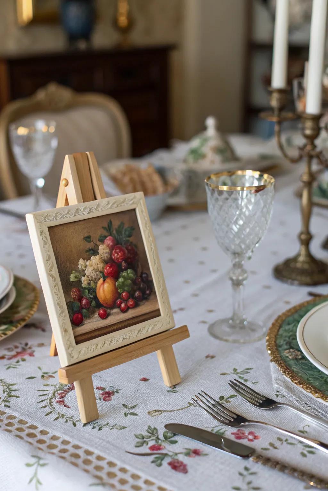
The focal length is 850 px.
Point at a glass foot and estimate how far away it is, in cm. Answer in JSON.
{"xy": [237, 331], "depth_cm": 90.1}
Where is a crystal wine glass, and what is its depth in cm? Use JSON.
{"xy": [239, 238], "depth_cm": 87.5}
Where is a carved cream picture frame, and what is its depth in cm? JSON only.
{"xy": [57, 290], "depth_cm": 74.5}
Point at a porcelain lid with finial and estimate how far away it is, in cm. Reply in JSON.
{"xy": [210, 147], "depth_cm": 137.8}
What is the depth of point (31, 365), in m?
0.841
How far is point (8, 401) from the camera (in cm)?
78.1
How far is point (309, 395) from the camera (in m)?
0.764
